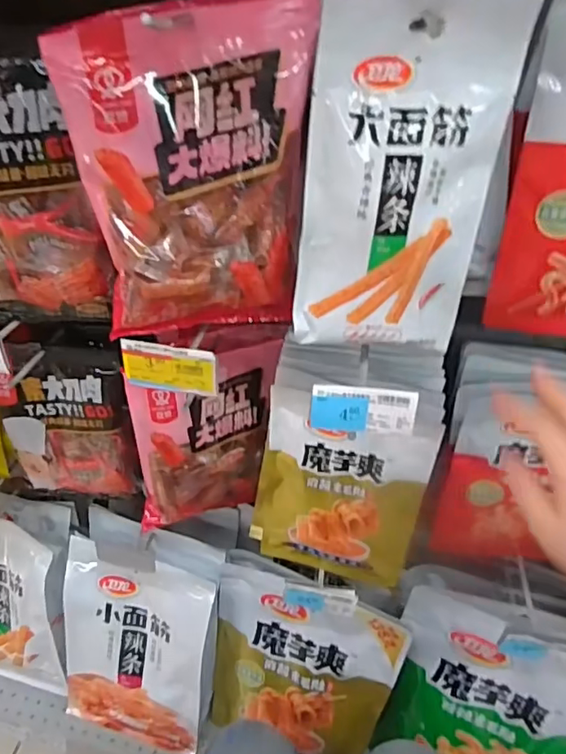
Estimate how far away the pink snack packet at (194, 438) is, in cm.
66.8
